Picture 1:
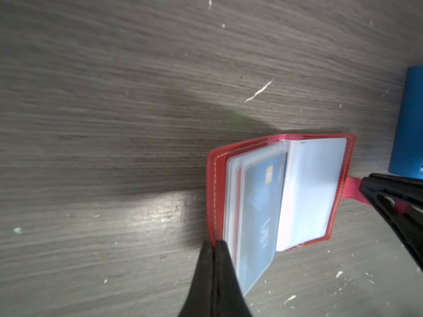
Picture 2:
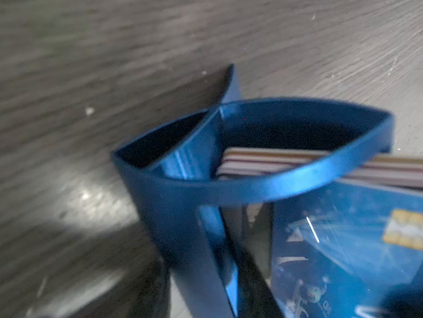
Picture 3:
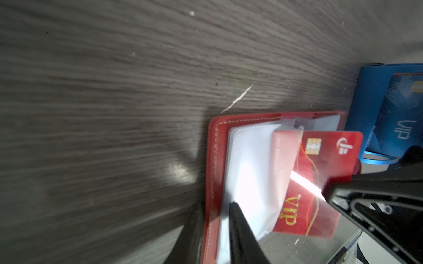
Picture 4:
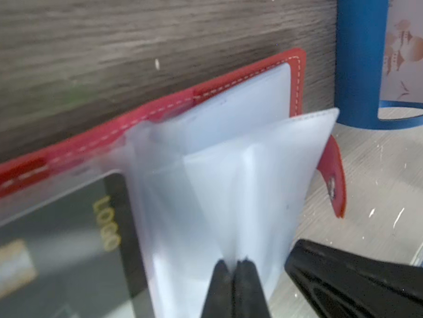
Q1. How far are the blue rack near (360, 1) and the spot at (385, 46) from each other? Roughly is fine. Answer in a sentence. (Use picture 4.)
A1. The straight-line distance between the blue rack near (360, 1) and the spot at (385, 46) is 3 centimetres.

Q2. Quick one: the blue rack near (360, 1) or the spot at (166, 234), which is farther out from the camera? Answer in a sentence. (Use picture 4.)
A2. Looking at the spot at (166, 234) and the blue rack near (360, 1), the one further back is the blue rack near (360, 1).

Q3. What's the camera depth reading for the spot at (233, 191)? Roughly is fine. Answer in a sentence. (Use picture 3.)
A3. Measured from the camera, the spot at (233, 191) is 9 centimetres away.

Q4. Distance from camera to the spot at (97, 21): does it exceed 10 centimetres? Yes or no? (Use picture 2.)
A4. no

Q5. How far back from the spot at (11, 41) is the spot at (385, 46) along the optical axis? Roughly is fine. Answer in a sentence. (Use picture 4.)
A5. Behind the spot at (11, 41), at a greater camera distance, sits the spot at (385, 46), by 9 centimetres.

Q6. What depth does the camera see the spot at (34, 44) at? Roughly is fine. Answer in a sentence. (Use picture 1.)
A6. The spot at (34, 44) appears at a camera distance of 8 centimetres.

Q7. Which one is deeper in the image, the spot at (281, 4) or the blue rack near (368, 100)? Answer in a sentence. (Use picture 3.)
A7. Seen from the camera, of the blue rack near (368, 100) and the spot at (281, 4) the further one is the blue rack near (368, 100).

